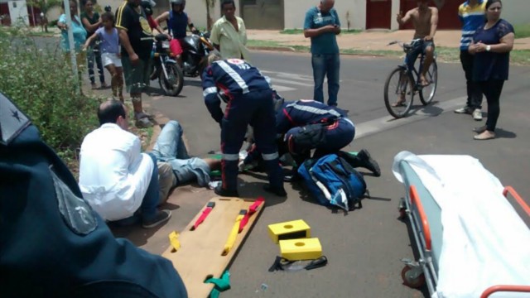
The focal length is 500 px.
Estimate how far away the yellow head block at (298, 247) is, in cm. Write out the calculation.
Edge pixels: (279, 251), (322, 247)
Actual size ≈ 31.8 cm
Apparent size = sqrt((322 - 279)^2 + (251 - 247)^2) = 43 px
Depth = focal length * actual size / apparent size = 500 * 31.8 / 43 = 369.8 cm
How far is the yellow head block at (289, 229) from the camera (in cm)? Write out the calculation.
Edge pixels: (269, 234), (309, 227)
Actual size ≈ 33.2 cm
Apparent size = sqrt((309 - 269)^2 + (234 - 227)^2) = 41 px
Depth = focal length * actual size / apparent size = 500 * 33.2 / 41 = 404.9 cm
